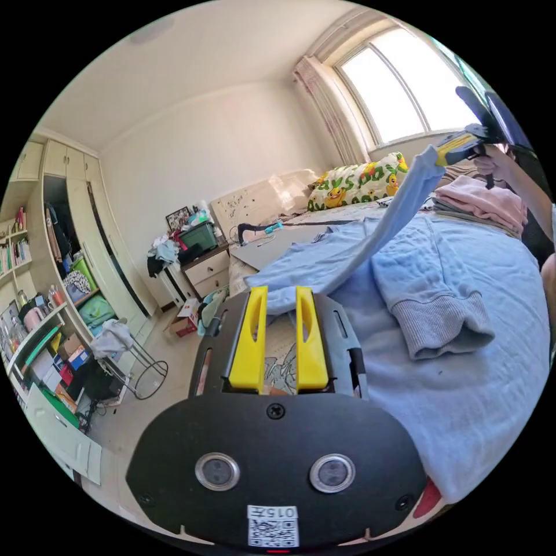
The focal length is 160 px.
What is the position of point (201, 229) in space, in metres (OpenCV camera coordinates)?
(-0.870, -0.590, 1.622)

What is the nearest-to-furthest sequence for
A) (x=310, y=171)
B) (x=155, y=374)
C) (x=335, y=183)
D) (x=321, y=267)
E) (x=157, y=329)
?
(x=321, y=267), (x=155, y=374), (x=335, y=183), (x=157, y=329), (x=310, y=171)

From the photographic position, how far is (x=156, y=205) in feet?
5.390

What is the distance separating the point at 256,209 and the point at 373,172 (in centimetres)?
142.9

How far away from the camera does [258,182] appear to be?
6.344ft

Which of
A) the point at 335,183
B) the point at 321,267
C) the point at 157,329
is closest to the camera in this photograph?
the point at 321,267

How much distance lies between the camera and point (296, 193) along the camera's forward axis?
2054mm

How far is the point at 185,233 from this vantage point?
1560mm

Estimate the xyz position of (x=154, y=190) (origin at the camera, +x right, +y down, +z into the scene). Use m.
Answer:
(-1.682, -1.242, 1.566)

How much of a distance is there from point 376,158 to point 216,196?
6.705 ft

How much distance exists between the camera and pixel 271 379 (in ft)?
0.551

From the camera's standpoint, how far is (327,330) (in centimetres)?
8.2

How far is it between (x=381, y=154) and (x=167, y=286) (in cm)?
283.8

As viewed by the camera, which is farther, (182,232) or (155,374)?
(182,232)

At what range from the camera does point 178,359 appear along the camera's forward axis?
102.6 centimetres

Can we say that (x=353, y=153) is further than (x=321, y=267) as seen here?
Yes

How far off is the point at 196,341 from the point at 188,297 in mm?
673

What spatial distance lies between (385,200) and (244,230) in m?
1.213

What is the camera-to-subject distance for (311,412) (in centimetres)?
4.4

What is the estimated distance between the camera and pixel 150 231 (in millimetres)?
1724

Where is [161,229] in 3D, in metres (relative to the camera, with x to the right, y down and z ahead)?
(-1.577, -0.720, 1.762)

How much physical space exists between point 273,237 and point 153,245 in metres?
1.333

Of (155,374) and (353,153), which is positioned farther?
(353,153)
